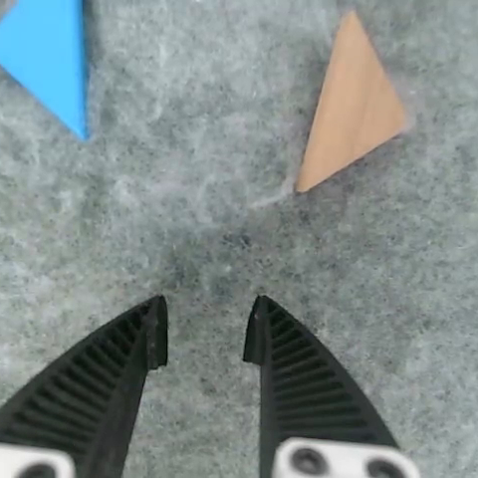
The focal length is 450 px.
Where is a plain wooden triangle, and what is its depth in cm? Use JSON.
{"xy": [353, 100], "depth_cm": 12.2}
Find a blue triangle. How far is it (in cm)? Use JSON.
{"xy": [48, 51], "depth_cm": 11.7}
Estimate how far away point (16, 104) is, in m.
0.124
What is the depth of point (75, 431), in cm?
8.2
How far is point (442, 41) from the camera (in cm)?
13.1
